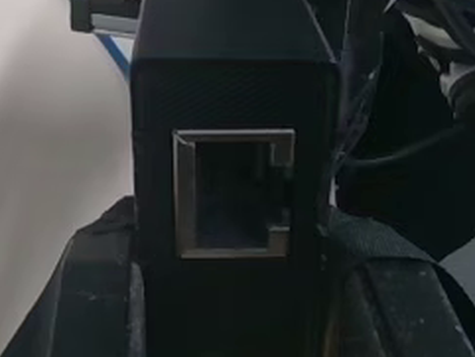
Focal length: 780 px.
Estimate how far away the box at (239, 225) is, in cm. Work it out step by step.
Actual span ≈ 1.9 cm
Edges: (136, 225), (322, 225)
Apparent span = 322 − 136 = 186 px
Distance from the camera = focal length × actual span ÷ apparent span = 780 × 1.9 ÷ 186 = 8.0 cm
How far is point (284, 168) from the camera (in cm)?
7.9
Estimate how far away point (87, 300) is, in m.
0.075
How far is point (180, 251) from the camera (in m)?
0.083
